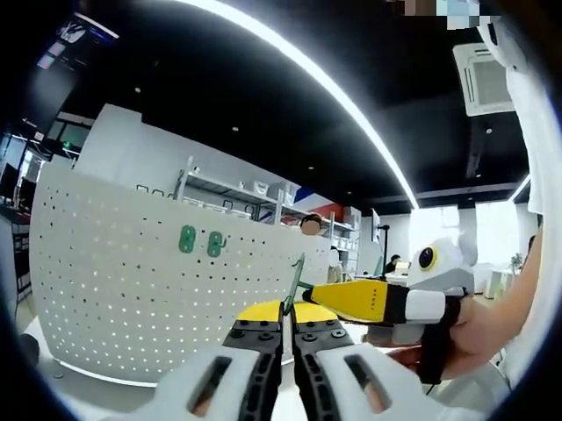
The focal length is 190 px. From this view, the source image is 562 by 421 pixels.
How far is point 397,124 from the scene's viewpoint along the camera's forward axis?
6.894ft

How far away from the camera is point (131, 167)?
1907mm

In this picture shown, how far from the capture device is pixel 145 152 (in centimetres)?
205.9

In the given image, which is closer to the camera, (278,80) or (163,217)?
(163,217)

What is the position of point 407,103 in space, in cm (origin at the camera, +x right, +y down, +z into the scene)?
(159.1, -142.3, 165.9)

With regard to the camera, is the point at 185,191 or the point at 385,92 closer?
the point at 385,92

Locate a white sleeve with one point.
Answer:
(536, 132)

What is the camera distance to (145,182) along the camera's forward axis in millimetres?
2072

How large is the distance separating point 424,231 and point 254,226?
595.1 centimetres

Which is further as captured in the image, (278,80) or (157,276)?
(278,80)

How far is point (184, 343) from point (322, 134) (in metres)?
2.860

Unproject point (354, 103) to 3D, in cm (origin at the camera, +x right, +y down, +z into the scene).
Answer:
(76.6, -119.6, 165.3)

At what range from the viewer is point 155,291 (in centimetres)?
22.4

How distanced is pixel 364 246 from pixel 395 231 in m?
1.142

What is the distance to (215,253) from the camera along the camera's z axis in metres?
0.303

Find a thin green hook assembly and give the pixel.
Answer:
(297, 276)

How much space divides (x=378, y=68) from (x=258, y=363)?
2.291 metres

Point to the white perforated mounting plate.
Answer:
(114,289)

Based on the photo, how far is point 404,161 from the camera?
9.580 ft

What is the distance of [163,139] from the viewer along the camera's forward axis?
226.1cm
